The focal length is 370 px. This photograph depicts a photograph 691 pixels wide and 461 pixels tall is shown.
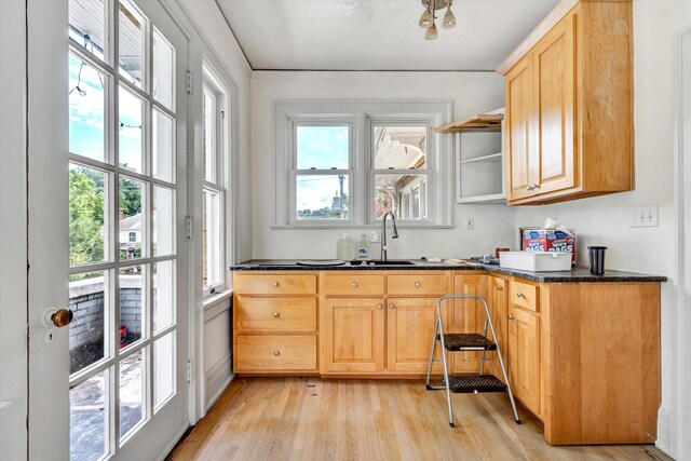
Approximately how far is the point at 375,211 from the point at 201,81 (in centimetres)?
174

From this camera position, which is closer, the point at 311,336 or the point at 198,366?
the point at 198,366

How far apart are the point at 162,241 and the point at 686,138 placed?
2.52 metres

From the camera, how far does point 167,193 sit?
5.94ft

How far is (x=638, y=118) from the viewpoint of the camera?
197cm

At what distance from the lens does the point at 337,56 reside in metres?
2.99

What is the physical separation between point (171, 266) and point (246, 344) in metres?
1.08

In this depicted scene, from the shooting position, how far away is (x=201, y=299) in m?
2.12

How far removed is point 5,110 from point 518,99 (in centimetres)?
271

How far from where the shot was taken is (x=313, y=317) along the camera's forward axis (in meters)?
2.66

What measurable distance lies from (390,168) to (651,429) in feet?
7.92

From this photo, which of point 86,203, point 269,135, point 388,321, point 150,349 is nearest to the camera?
point 86,203

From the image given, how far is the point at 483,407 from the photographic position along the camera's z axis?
2281 mm

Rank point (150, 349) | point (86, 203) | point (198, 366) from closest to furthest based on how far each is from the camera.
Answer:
1. point (86, 203)
2. point (150, 349)
3. point (198, 366)

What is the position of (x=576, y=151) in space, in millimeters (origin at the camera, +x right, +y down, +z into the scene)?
(1262, -431, 2012)

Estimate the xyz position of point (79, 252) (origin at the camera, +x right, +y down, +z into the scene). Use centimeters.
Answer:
(-88, 7, 122)

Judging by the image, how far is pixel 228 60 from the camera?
104 inches

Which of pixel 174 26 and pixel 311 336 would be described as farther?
pixel 311 336

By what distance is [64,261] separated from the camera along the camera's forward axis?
1.12 m

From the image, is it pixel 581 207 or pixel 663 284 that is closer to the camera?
pixel 663 284

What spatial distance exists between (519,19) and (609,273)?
175 centimetres

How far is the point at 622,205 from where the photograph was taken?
2.09 meters

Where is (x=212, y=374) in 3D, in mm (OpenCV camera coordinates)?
(-855, 921, 2357)
